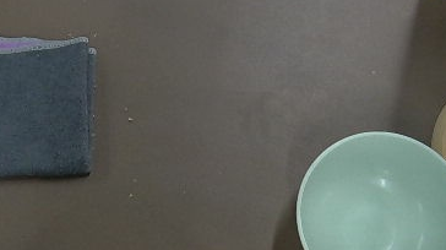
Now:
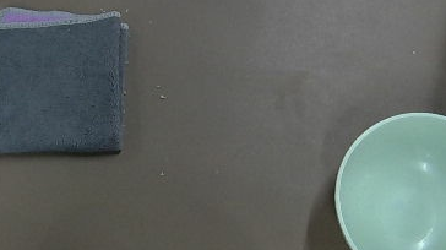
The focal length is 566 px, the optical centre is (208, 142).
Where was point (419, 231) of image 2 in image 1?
[379, 246]
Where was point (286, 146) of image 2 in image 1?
[251, 165]
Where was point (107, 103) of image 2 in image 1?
[75, 127]
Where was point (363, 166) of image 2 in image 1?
[324, 183]
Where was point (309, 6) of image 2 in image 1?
[272, 29]
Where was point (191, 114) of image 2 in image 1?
[159, 136]
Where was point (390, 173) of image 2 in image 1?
[351, 190]
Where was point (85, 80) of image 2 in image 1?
[54, 104]
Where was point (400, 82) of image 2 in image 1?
[360, 101]
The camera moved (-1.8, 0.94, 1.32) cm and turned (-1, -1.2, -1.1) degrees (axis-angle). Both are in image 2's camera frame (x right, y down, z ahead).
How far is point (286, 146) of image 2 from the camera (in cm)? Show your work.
Same point in image 1: (251, 165)
Lens distortion: small
With the camera's turn undone = (251, 165) rotated by (1, 1.2, 1.1) degrees = (263, 156)
Disparity in x = 263 − 286 = -23 px
Pixels from centre = 263 − 208 = 55 px
Depth = (focal length × move right − pixels from centre × move ahead) ÷ disparity = (566 × (-1.8) − 55 × 1.32) ÷ (-23) = (-1018.8 − 72.6) ÷ (-23) = -1091.4 ÷ (-23) = 47.5 cm
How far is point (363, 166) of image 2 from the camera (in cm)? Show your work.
Same point in image 1: (324, 183)
Lens distortion: small
With the camera's turn undone = (324, 183) rotated by (1, 1.2, 1.1) degrees = (336, 176)
Disparity in x = 336 − 363 = -27 px
Pixels from centre = 336 − 208 = 128 px
Depth = (focal length × move right − pixels from centre × move ahead) ÷ disparity = (566 × (-1.8) − 128 × 1.32) ÷ (-27) = (-1018.8 − 168.96) ÷ (-27) = -1187.76 ÷ (-27) = 44.0 cm
